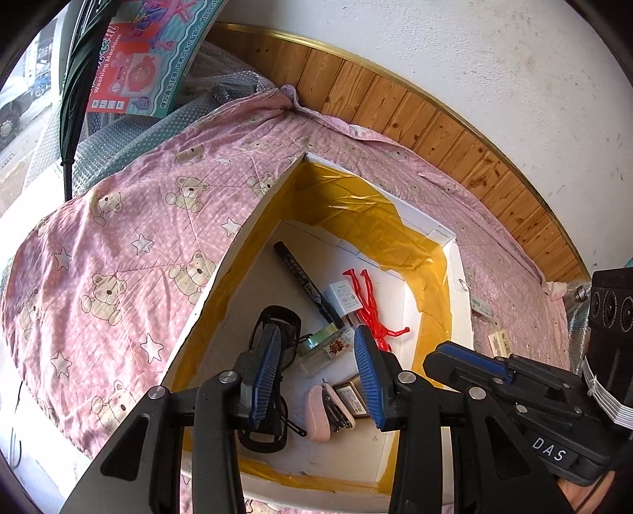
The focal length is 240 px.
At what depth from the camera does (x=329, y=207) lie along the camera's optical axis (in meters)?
0.307

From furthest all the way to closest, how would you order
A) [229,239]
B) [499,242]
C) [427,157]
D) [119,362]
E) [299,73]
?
[499,242] → [427,157] → [299,73] → [229,239] → [119,362]

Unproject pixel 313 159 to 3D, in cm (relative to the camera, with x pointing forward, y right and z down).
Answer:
(26.0, -0.3, -12.5)

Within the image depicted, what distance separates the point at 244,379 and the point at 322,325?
8.10 inches

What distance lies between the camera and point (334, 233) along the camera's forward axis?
34.1 centimetres

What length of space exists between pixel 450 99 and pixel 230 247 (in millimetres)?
653

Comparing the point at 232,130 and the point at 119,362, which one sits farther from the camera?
the point at 232,130

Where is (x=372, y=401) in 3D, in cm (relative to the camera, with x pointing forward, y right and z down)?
(7.6, 2.0, 4.8)

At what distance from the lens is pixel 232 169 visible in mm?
348

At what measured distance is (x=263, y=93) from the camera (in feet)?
1.439

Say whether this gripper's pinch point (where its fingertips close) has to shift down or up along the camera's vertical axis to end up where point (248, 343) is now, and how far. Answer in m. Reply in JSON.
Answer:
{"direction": "down", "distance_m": 0.044}

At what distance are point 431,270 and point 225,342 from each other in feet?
0.915

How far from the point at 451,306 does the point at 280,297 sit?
0.197m

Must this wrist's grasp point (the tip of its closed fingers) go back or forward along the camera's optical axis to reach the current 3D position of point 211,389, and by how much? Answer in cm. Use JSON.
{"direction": "back", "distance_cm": 5.8}

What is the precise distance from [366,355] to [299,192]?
0.248 metres

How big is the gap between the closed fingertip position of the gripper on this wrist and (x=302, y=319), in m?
0.149

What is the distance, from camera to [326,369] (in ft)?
0.831

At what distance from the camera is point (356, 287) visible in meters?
0.311

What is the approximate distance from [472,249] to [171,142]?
0.725 meters

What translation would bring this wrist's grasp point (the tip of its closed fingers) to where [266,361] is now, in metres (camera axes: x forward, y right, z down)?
(-0.038, -0.020, 0.003)

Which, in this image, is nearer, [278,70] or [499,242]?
[278,70]

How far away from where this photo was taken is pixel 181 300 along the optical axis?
23.8 centimetres

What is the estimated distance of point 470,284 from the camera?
0.446 meters

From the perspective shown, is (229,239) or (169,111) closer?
(229,239)

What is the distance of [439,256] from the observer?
0.993 feet

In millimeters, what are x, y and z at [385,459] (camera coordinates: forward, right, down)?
(207, 79, 220)

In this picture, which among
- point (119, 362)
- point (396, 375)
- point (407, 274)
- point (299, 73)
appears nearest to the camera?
point (396, 375)
